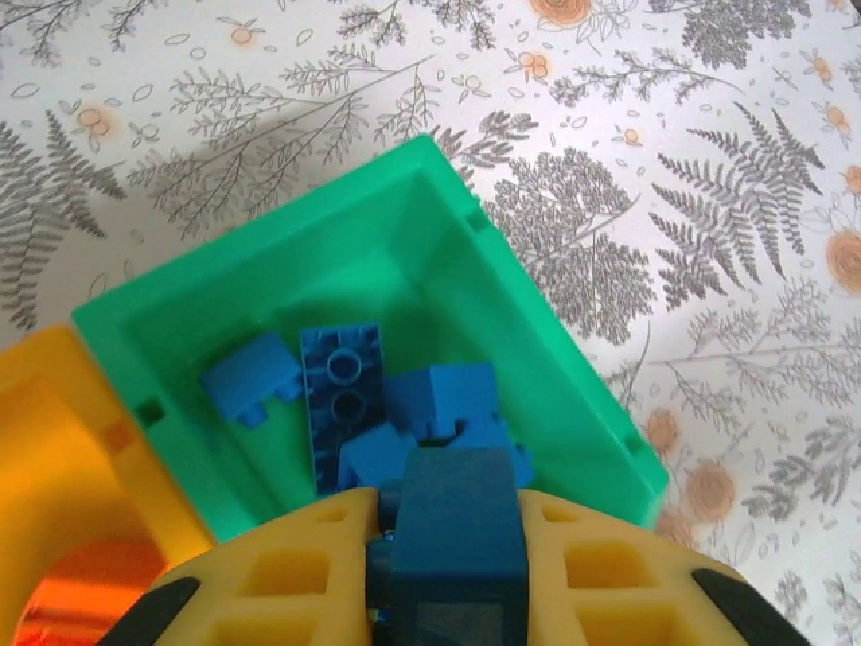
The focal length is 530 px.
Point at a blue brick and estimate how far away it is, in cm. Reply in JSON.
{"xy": [435, 400], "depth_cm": 18.0}
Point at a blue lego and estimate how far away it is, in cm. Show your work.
Position in the image: (261, 370)
Opposite edges: (217, 409), (291, 355)
Size in pixels = √((291 - 217)² + (409 - 355)²) = 92 px
Actual size ≈ 3.1 cm
Depth = focal length × actual size / size in pixels = 530 × 3.1 / 92 = 17.9 cm
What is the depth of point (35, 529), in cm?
18.8
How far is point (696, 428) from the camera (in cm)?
26.6
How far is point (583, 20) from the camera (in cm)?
30.3
